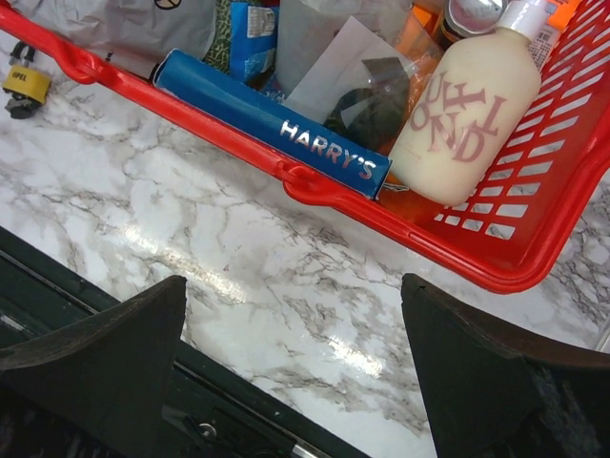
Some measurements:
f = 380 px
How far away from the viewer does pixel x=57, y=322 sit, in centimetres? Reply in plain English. That's 49.3cm.
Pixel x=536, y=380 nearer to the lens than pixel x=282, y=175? yes
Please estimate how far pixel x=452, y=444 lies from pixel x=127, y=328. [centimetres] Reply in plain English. About 9.1cm.
